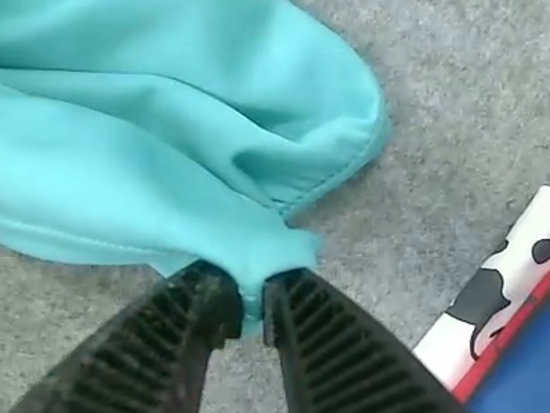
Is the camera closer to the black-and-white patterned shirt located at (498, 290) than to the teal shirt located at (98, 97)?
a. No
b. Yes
a

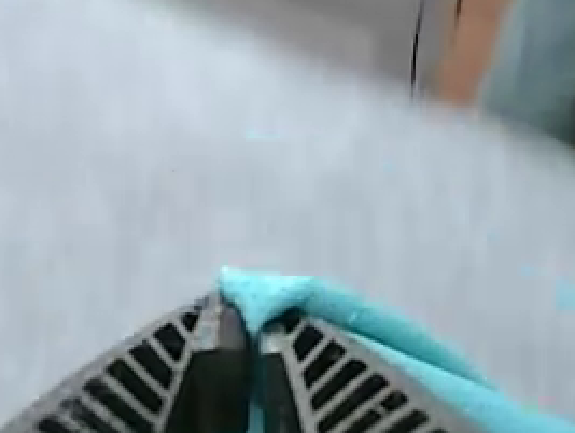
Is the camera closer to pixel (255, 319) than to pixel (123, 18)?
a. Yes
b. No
a

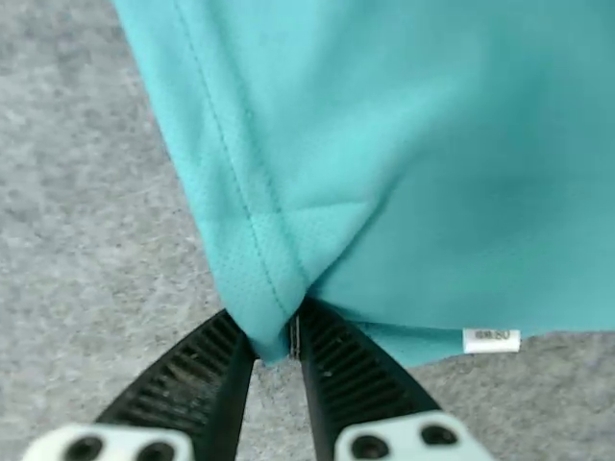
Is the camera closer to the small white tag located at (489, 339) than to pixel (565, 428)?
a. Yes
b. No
a

